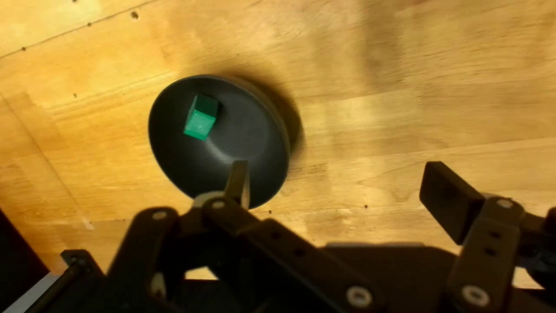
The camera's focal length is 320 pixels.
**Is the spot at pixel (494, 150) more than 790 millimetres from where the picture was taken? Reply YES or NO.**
NO

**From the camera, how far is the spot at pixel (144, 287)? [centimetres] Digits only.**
7.7

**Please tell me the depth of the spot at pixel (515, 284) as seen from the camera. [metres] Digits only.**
0.431

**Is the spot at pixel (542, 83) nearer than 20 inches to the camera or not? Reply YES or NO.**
YES

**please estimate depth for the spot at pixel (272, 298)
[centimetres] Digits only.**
7.8

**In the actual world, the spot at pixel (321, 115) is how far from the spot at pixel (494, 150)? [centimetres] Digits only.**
19.4

